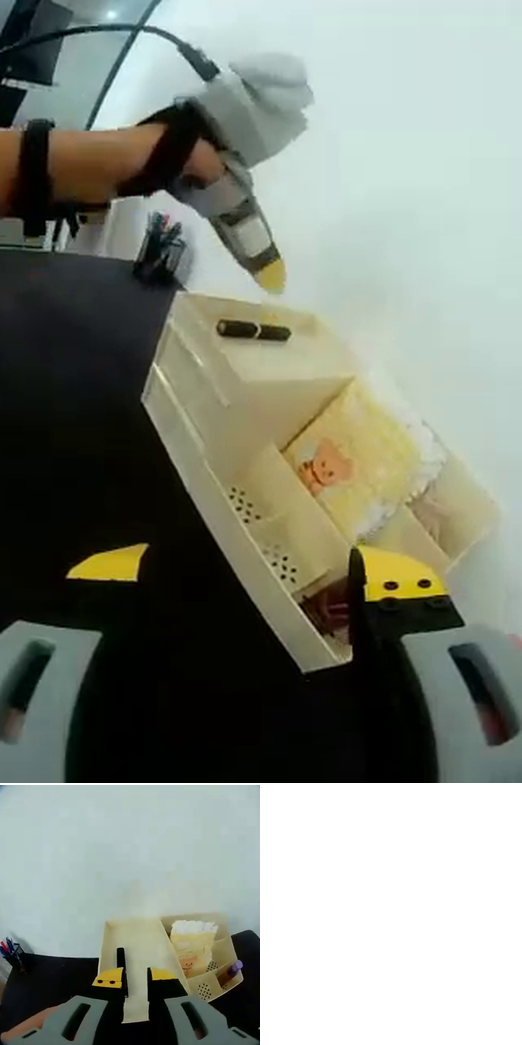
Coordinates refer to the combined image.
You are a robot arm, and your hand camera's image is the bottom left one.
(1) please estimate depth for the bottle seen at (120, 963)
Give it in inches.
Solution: About 7.4 inches from the camera.
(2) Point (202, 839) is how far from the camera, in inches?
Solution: 6.8 inches.
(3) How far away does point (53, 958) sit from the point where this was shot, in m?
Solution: I'd say 0.342 meters.
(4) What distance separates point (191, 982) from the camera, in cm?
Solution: About 21.6 centimeters from the camera.
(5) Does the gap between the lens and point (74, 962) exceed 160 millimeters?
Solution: yes
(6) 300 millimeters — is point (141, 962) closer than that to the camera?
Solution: yes
